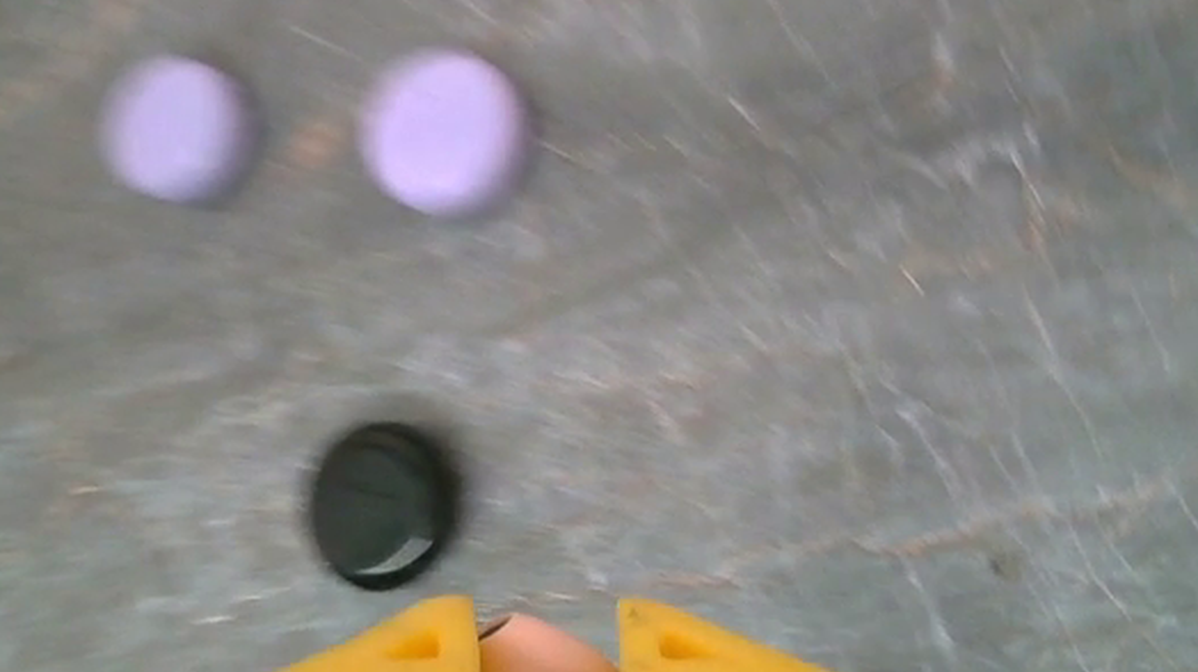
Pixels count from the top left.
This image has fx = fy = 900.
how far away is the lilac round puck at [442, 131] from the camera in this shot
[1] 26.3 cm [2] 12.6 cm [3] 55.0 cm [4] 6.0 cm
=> 1
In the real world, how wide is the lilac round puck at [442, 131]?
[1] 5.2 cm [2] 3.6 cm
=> 1
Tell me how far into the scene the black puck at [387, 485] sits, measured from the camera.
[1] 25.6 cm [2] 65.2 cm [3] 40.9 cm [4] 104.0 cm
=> 1
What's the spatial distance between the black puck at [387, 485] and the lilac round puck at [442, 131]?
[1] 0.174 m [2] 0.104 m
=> 2
